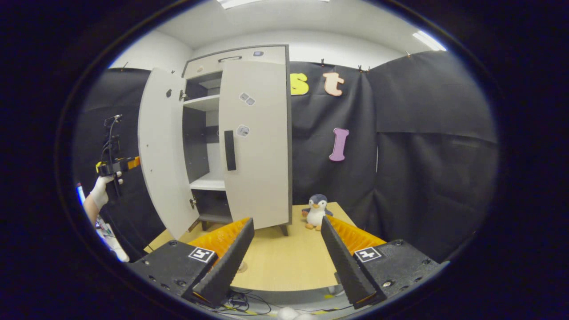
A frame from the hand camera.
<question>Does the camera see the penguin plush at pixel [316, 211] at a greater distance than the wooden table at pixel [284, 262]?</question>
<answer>Yes.</answer>
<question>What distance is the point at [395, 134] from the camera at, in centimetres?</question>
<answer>83.4</answer>
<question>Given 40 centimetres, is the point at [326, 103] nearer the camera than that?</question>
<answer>No.</answer>
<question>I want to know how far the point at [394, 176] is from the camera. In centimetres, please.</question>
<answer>90.2</answer>
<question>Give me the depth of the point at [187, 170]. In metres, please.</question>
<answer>0.575</answer>
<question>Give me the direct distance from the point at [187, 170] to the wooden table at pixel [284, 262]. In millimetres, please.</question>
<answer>700</answer>
